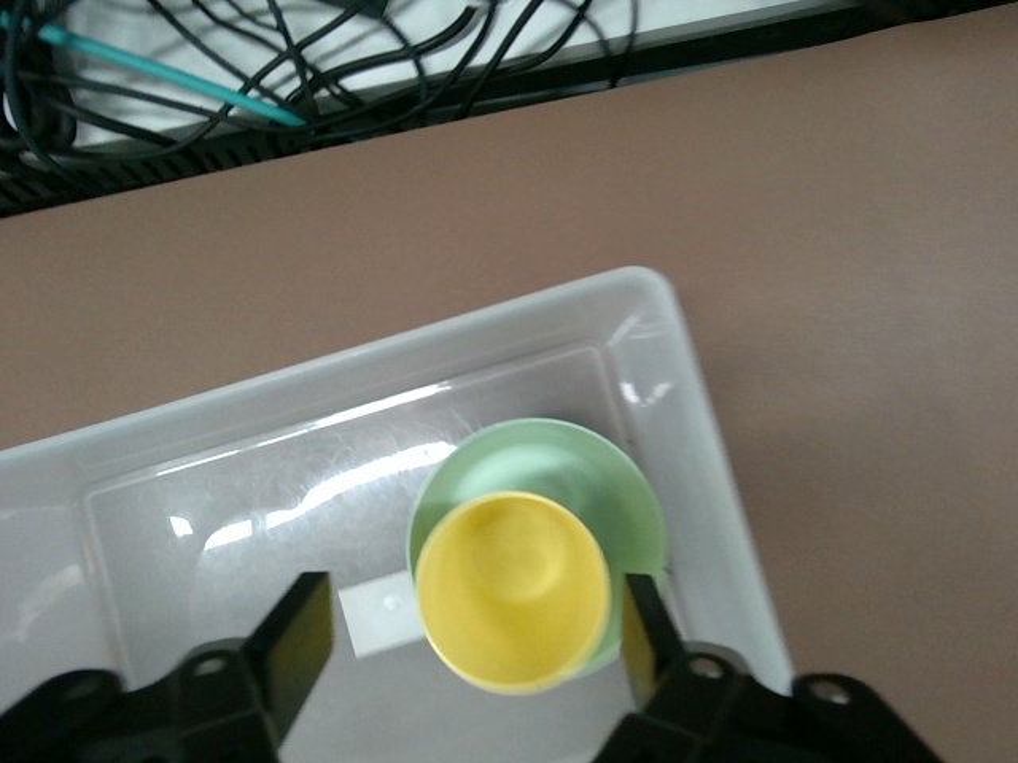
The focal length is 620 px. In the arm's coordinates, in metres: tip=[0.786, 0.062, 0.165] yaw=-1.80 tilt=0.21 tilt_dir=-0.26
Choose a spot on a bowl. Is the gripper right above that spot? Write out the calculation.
Bowl: at (541, 461)
Where the gripper would land: (492, 550)
Gap right in the picture ≈ 0.026 m
Gap up in the picture ≈ 0.042 m
Picture right, in the arm's axes = (cos(yaw), sin(yaw)) = (cos(-1.80), sin(-1.80)) = (-0.227, -0.974)
Picture up, in the arm's axes = (-sin(yaw), cos(yaw)) = (0.974, -0.227)
Move = gap right · picture right + gap up · picture up = 0.026 · (-0.227, -0.974) + 0.042 · (0.974, -0.227) = (0.035, -0.035) m
Goal = tip + move = (0.786, 0.062) + (0.035, -0.035) = (0.821, 0.027) m
Distance to move = √(0.035² + (-0.035)²) = 0.049 m
Lined up (within 0.02 m)? 0.049 ≥ 0.02, so no
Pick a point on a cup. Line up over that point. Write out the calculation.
Cup: at (512, 593)
Where the gripper would land: (492, 550)
Gap right in the picture ≈ 0.010 m
Gap up in the picture ≈ -0.020 m
Picture right, in the arm's axes = (cos(yaw), sin(yaw)) = (cos(-1.80), sin(-1.80)) = (-0.227, -0.974)
Picture up, in the arm's axes = (-sin(yaw), cos(yaw)) = (0.974, -0.227)
Move = gap right · picture right + gap up · picture up = 0.010 · (-0.227, -0.974) + (-0.020) · (0.974, -0.227) = (-0.022, -0.005) m
Goal = tip + move = (0.786, 0.062) + (-0.022, -0.005) = (0.764, 0.057) m
Distance to move = √((-0.022)² + (-0.005)²) = 0.023 m
Lined up before the move (within 0.02 m)? 0.023 ≥ 0.02, so no
